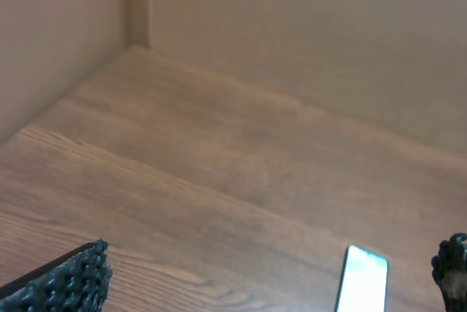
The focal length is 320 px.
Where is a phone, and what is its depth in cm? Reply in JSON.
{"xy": [364, 285], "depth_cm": 54.3}
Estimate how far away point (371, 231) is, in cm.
62.4
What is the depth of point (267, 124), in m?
0.779
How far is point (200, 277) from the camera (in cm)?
50.3
